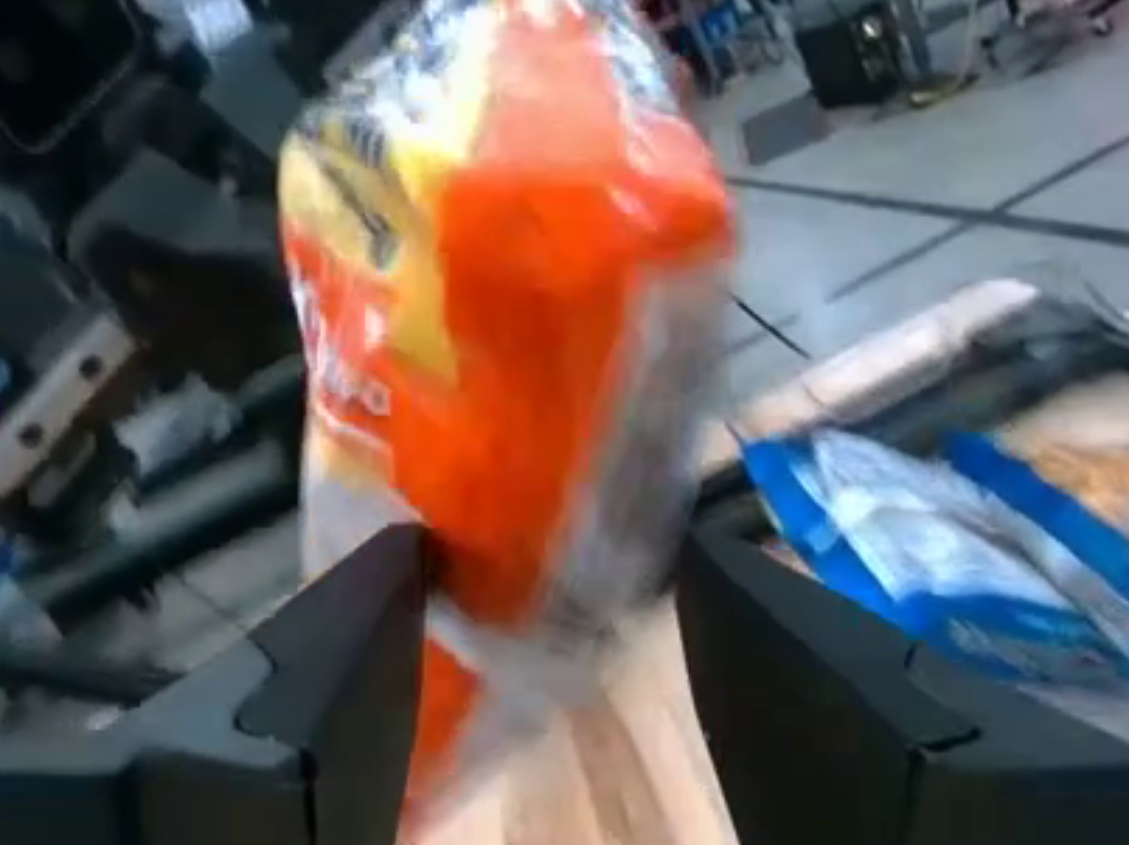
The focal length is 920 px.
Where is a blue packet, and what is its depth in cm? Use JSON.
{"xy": [900, 531], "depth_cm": 26.4}
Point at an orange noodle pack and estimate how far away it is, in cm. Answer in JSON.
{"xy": [506, 203], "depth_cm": 8.9}
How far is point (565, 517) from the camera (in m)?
0.10
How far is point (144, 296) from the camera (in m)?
0.22
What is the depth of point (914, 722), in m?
0.06
